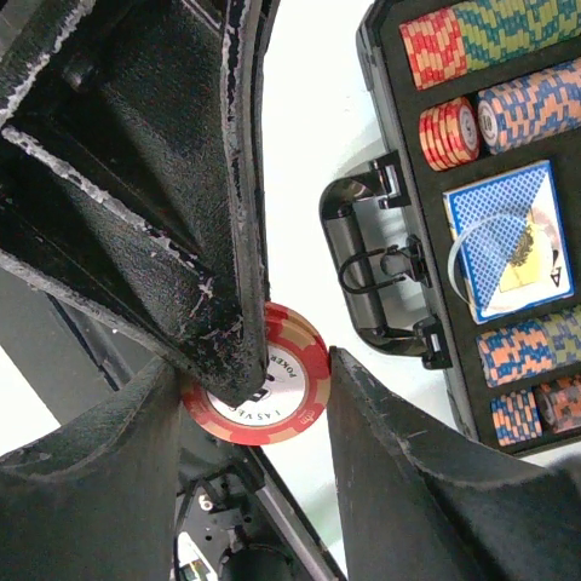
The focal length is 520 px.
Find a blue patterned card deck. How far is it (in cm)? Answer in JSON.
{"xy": [501, 211], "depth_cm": 32.5}
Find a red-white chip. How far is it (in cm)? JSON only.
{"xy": [285, 408], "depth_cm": 9.3}
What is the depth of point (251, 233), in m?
0.108
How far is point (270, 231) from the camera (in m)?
0.393
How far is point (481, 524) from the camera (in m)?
0.031
